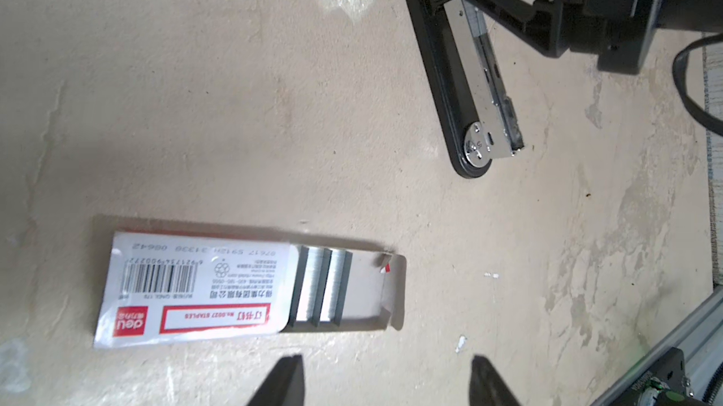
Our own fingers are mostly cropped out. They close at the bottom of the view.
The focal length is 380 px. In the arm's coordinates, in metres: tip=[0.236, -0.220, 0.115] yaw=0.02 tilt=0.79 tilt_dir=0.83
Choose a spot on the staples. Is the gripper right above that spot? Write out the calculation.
Staples: pixel (321, 286)
Where the gripper would land: (261, 297)
Error right in the picture ≈ 0.033 m
Error up in the picture ≈ -0.001 m
Picture right, in the arm's axes = (cos(yaw), sin(yaw)) = (cos(0.02), sin(0.02)) = (1.000, 0.020)
Picture up, in the arm's axes = (-sin(yaw), cos(yaw)) = (-0.020, 1.000)
Move = error right * picture right + error up * picture up = 0.033 * (1.000, 0.020) + (-0.001) * (-0.020, 1.000) = (0.033, 0.000) m
New position = tip + move = (0.236, -0.220) + (0.033, 0.000) = (0.269, -0.220) m
Distance to move = sqrt(0.033^2 + 0.000^2) = 0.033 m
Lined up (within 0.02 m)? 0.033 >= 0.02, so no
